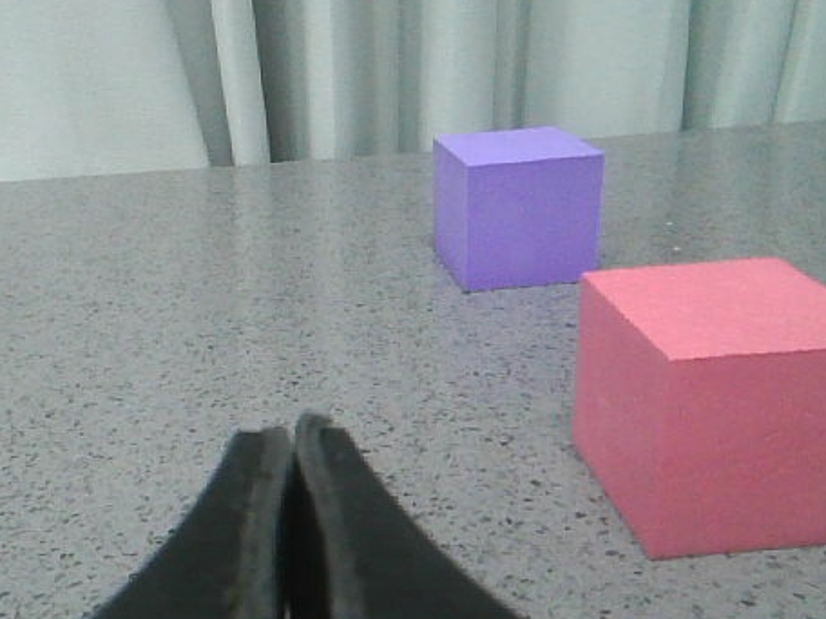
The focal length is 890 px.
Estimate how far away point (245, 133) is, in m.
0.651
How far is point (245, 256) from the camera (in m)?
0.470
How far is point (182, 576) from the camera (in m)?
0.080
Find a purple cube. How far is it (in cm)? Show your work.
Pixel: (517, 194)
Endpoints: (434, 210), (599, 207)
Size in the image = sqrt((599 - 434)**2 + (210 - 207)**2) = 165 px
Physical size ~ 7.7 cm
Depth = focal length * physical size / size in the image = 890 * 7.7 / 165 = 41.5 cm
